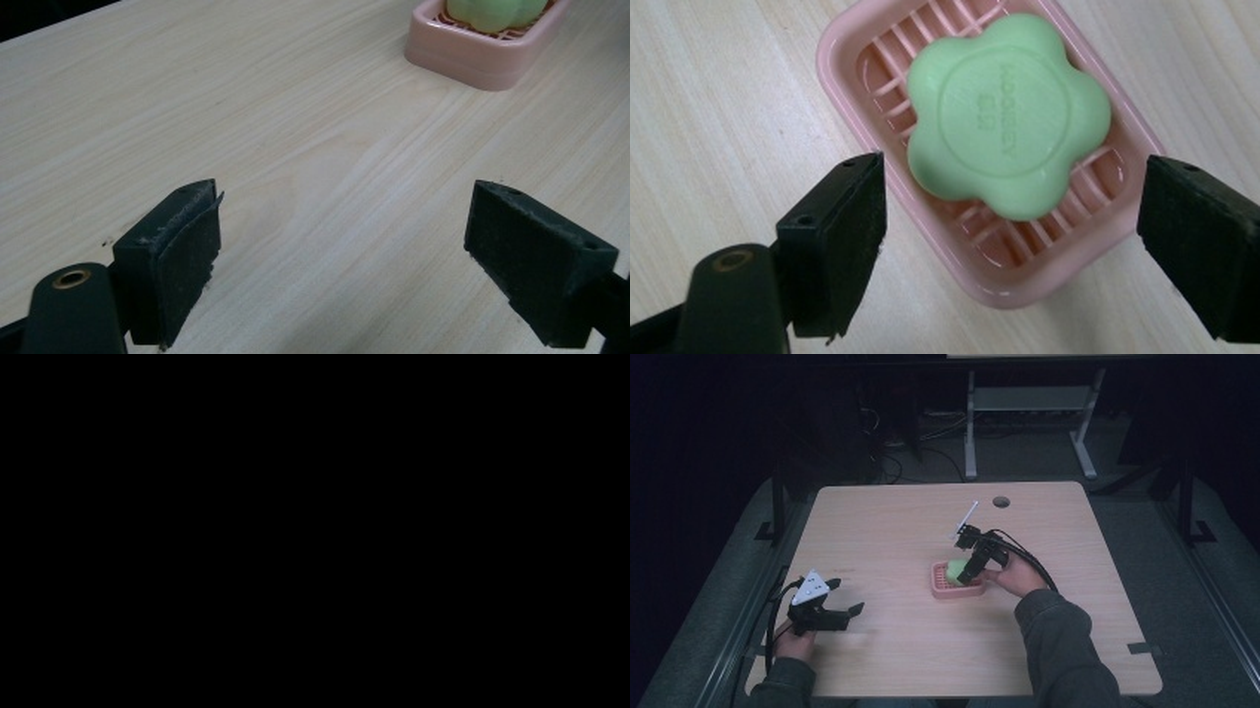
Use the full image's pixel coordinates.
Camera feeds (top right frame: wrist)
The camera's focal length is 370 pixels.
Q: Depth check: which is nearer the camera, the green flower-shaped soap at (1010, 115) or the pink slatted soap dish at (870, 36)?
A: the green flower-shaped soap
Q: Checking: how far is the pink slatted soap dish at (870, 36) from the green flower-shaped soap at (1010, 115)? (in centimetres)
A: 6.5 cm
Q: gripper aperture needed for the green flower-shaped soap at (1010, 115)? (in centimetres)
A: 5.9 cm
